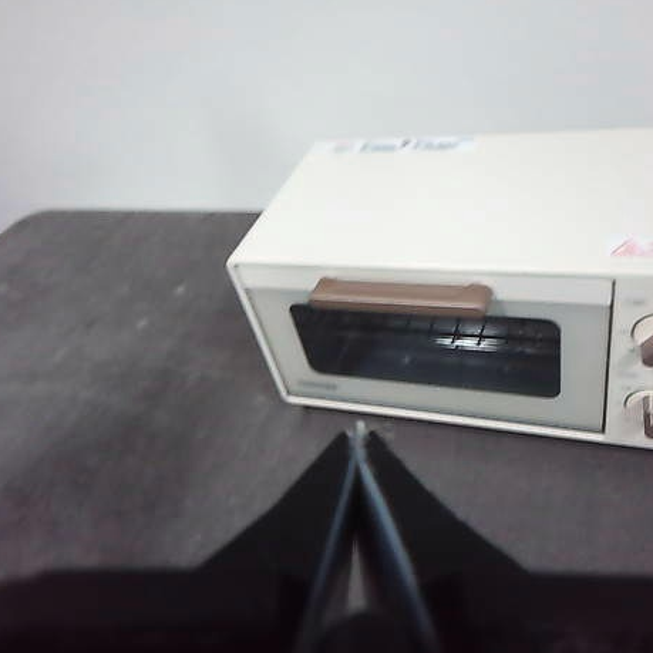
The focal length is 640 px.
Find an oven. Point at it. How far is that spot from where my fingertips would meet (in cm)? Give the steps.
Where the fingertips would meet: pixel (359, 445), depth ≈ 13.4 cm
Oven: pixel (491, 275), depth ≈ 44.8 cm
Forward = object depth - fingertip depth = 44.8 - 13.4 = 31.4 cm
Right of the fingertips ≈ 9.2 cm
Down from the fingertips ≈ -5.9 cm
Distance = sqrt(forward^2 + right^2 + down^2) = sqrt(31.4^2 + 9.2^2 + (-5.9)^2) = 33.2 cm
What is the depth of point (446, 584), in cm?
6.6
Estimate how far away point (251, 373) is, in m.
0.708
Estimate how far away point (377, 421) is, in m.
0.622
